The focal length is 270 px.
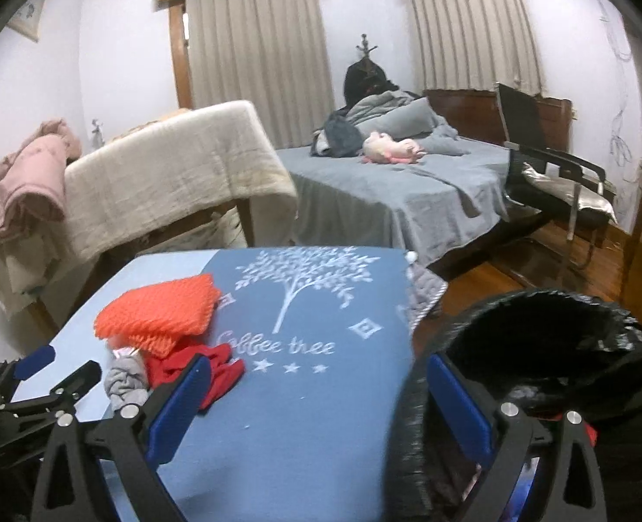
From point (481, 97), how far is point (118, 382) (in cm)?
308.3

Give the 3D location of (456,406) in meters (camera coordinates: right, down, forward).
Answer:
(0.048, 0.050, 0.075)

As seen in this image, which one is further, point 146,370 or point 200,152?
point 200,152

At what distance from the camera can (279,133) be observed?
2.55 metres

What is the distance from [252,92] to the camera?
88.01 inches

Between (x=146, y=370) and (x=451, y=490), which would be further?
(x=146, y=370)

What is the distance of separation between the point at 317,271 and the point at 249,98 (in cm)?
259.0

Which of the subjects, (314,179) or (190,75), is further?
(190,75)

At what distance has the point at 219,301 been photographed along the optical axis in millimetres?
342

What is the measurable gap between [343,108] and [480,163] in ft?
3.54

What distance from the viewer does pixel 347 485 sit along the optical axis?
0.14 m

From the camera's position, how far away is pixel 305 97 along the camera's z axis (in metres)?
2.51

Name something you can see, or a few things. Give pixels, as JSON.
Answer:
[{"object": "black-lined round trash bin", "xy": [549, 329]}]

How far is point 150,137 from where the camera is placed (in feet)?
1.72

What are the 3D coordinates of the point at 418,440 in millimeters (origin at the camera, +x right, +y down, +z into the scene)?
(67, 121, 143)

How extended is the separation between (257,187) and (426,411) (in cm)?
62.9

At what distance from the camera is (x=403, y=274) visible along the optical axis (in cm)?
36.2

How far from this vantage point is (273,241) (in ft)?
2.54
